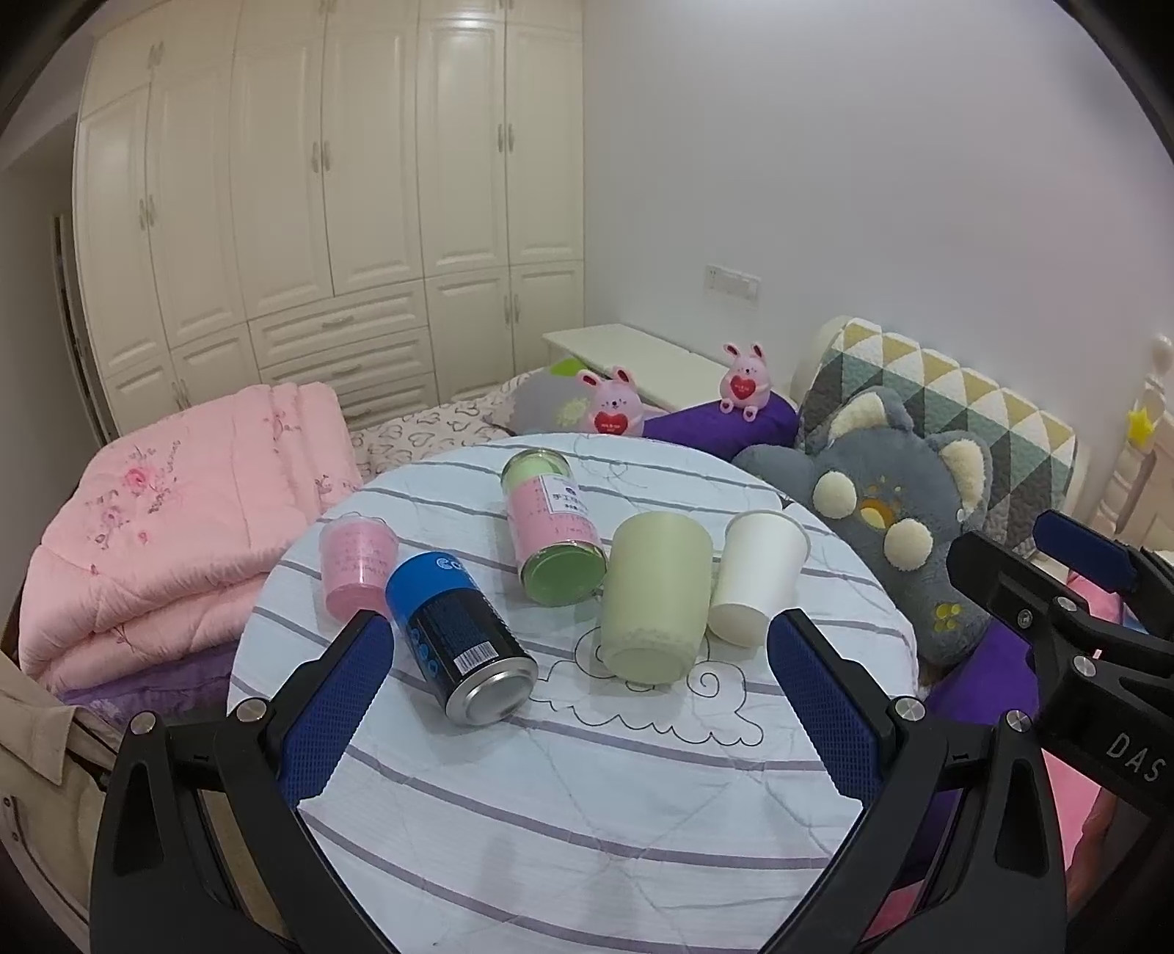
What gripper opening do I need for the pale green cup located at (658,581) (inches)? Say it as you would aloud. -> three inches
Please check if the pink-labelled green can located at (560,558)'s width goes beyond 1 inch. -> yes
